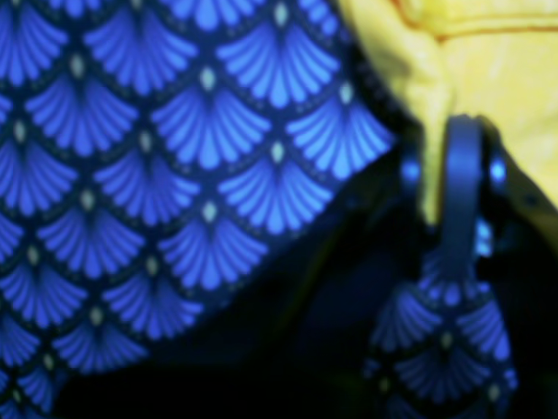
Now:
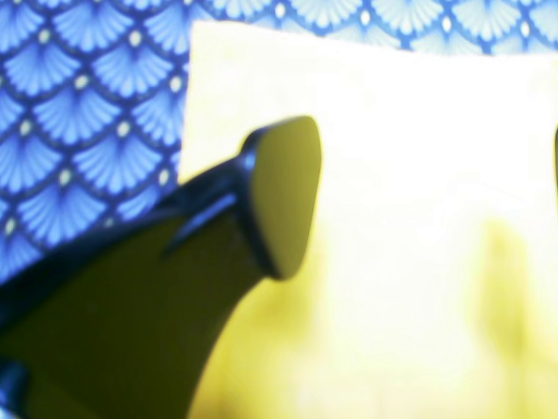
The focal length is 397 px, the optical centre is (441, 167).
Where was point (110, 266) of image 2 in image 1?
on the gripper
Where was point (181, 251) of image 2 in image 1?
on the gripper
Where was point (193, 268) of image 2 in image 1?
on the gripper
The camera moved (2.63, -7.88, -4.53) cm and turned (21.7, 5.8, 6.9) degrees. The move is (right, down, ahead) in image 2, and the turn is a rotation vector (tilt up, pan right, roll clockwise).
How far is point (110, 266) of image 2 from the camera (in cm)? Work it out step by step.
In image 1: it moves with the camera, so can't triangulate
Estimated depth ≈ 5.4 cm
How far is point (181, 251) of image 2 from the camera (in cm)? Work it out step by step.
In image 1: it moves with the camera, so can't triangulate
Estimated depth ≈ 6.5 cm
